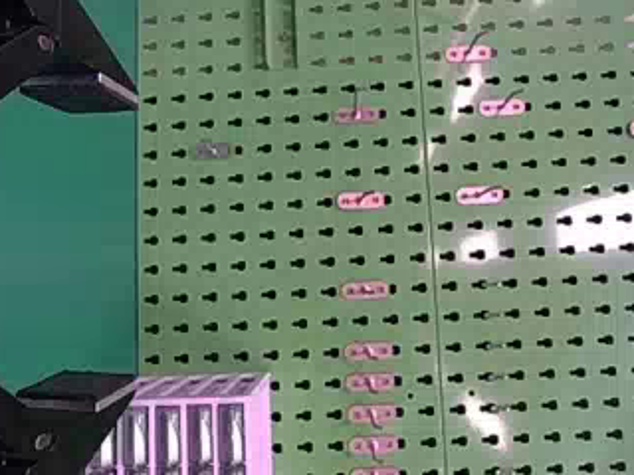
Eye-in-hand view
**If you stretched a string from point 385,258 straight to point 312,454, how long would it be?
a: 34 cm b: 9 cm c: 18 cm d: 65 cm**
a

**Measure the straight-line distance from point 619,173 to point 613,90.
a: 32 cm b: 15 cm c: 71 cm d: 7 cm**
b

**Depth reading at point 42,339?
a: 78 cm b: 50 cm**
b

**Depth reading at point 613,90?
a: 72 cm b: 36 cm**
a

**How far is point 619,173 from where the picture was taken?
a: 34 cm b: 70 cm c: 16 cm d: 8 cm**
b

